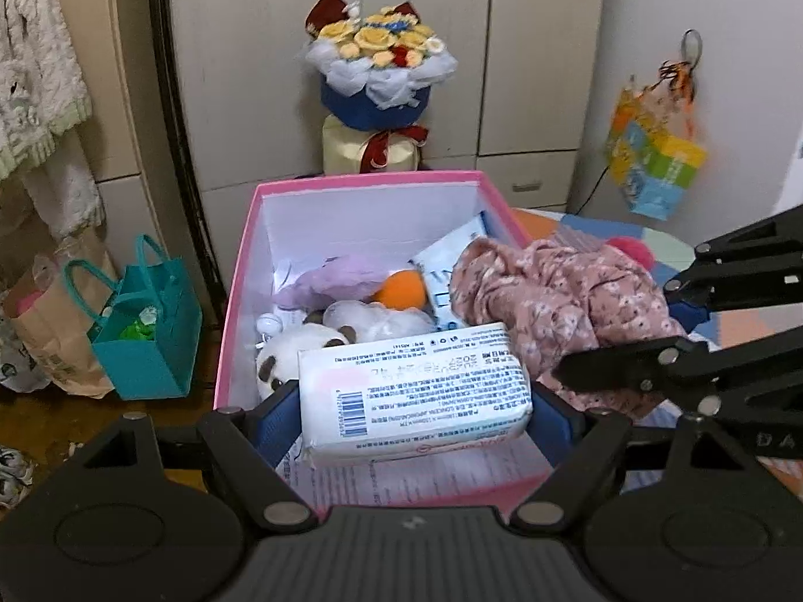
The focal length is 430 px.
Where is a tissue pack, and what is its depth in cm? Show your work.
Pixel: (412, 393)
Edges: (301, 413), (527, 378)
Apparent span = √((527 - 301)² + (413 - 378)²) = 229 px
Physical span ≈ 7.3 cm
Distance from the camera = focal length × physical span / apparent span = 430 × 7.3 / 229 = 13.7 cm
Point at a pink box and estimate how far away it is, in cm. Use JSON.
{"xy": [244, 277], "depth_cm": 27.6}
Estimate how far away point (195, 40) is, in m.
0.699
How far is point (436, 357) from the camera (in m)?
0.140
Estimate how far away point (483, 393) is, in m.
0.131
